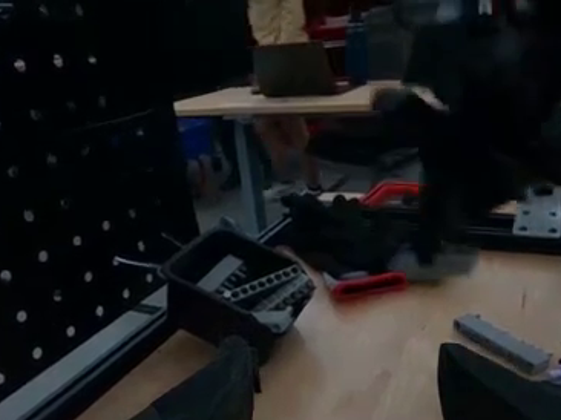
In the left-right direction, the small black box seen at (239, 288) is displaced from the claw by 0.062 metres left.
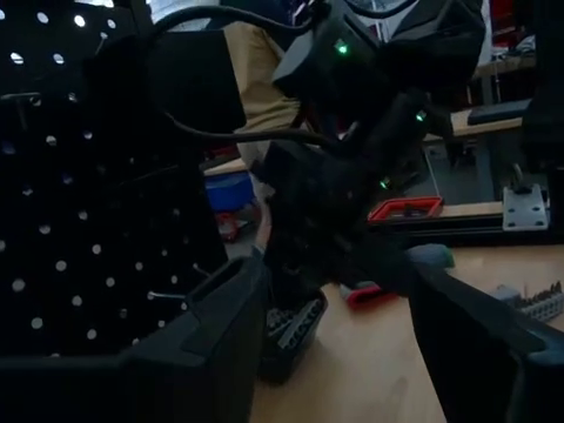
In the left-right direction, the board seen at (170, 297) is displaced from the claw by 0.150 metres left.
